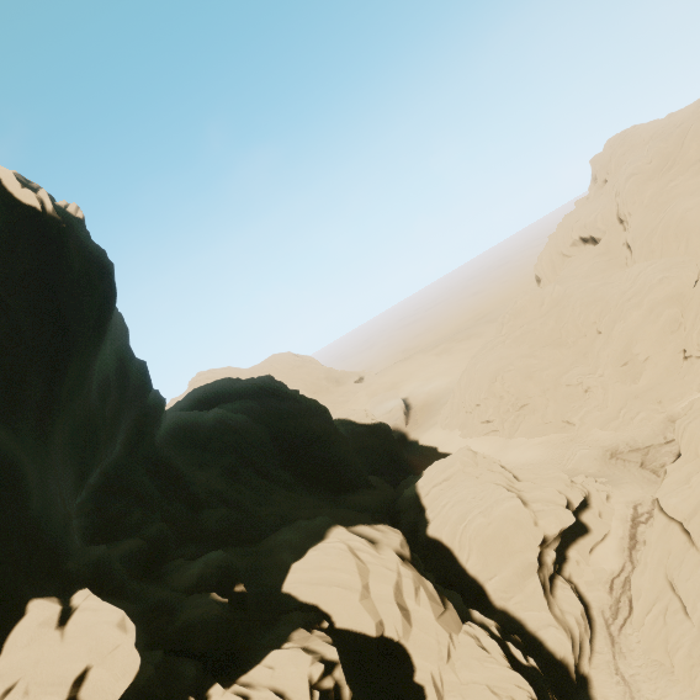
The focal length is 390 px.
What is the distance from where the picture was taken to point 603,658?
2465 cm

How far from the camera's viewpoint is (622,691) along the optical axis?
74.4ft

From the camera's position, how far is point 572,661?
2249 cm

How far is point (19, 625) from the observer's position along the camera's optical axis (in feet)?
34.1

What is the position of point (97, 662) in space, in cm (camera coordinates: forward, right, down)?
(1003, -663, 825)

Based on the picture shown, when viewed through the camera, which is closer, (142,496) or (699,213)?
(142,496)

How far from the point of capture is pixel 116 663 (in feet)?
32.8

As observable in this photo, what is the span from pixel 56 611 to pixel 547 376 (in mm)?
52464

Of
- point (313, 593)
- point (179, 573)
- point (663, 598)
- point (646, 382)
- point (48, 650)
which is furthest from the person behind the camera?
point (646, 382)

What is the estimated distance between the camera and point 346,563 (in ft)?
63.0

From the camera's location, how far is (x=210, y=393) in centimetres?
4378

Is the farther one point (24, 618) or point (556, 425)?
point (556, 425)

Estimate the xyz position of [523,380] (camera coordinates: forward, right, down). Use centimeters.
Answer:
(5166, 2279, 419)

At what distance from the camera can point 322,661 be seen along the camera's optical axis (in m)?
13.4

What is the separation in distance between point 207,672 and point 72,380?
12675mm

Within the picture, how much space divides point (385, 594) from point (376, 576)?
1042 millimetres

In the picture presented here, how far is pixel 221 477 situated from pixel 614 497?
1328 inches

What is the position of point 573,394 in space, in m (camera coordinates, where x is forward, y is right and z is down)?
(48.73, 27.85, 5.80)

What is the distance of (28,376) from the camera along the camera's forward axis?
50.2ft

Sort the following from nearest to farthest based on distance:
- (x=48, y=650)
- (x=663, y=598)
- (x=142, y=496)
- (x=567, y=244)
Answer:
(x=48, y=650) < (x=142, y=496) < (x=663, y=598) < (x=567, y=244)

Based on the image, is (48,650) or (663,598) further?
(663,598)

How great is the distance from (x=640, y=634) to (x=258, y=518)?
86.0 feet

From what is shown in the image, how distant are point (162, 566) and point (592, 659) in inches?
1083
